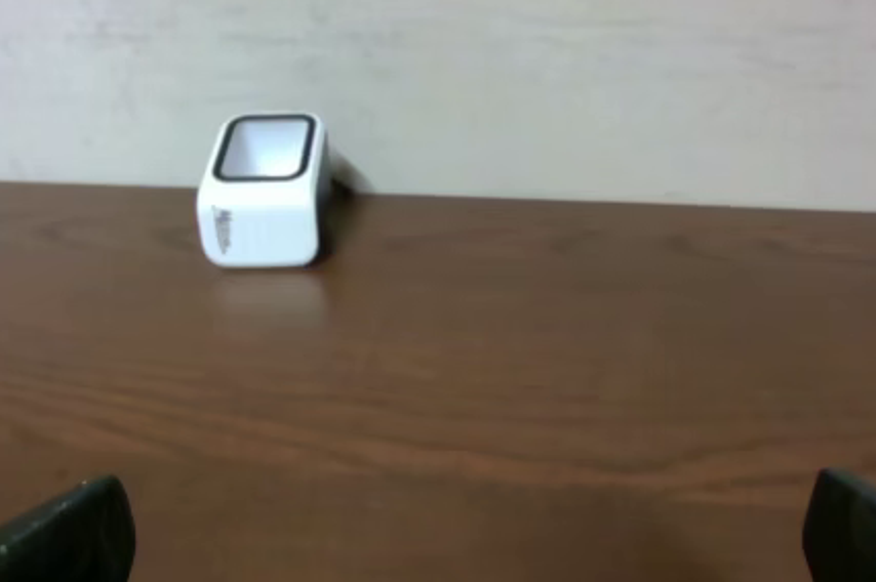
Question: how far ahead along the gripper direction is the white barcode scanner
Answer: 393 millimeters.

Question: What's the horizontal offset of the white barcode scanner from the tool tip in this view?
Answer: 144 millimeters to the left.

